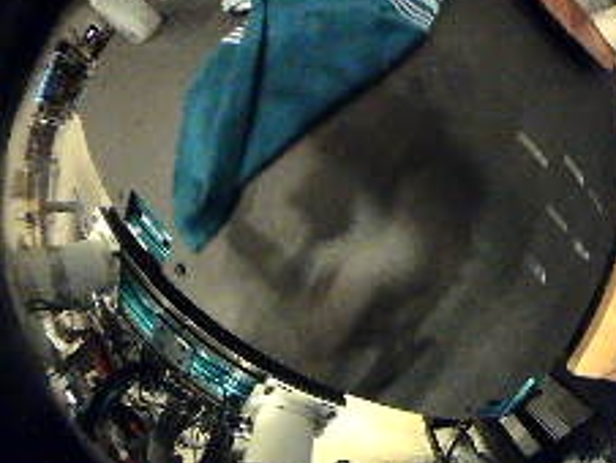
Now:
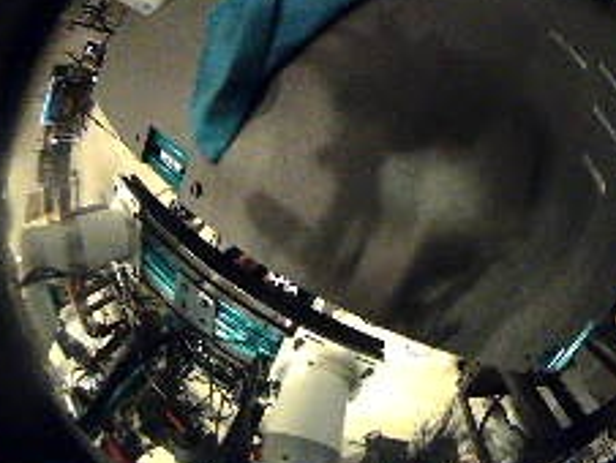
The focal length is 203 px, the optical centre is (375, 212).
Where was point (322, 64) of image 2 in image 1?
[293, 172]
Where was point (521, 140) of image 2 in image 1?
[464, 252]
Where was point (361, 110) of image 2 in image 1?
[324, 229]
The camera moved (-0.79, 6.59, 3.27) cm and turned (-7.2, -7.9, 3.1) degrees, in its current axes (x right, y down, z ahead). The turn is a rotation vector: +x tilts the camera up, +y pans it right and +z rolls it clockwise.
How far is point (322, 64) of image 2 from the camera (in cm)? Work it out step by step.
In image 1: (293, 172)
Lens distortion: too large to triangulate
Estimated depth ≈ 12.8 cm
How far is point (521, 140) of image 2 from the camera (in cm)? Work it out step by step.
In image 1: (464, 252)
Lens distortion: too large to triangulate
Estimated depth ≈ 13.1 cm
